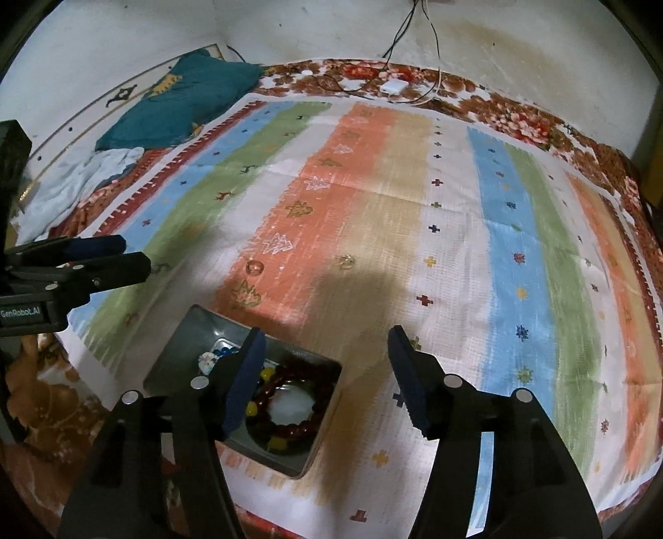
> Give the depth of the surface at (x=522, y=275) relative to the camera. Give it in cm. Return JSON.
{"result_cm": 28.1}
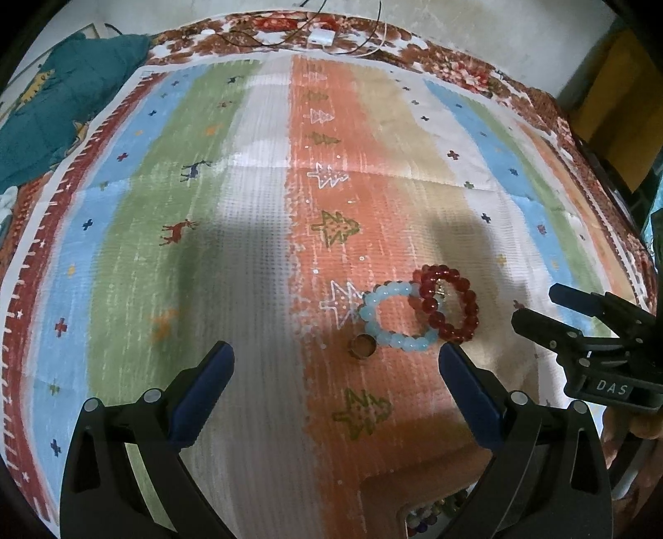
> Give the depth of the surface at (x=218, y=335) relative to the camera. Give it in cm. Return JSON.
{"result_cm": 16.2}
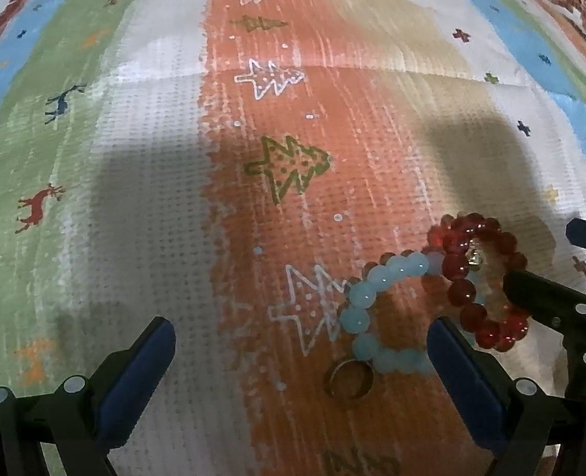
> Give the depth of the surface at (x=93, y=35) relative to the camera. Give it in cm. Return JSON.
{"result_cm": 18.5}
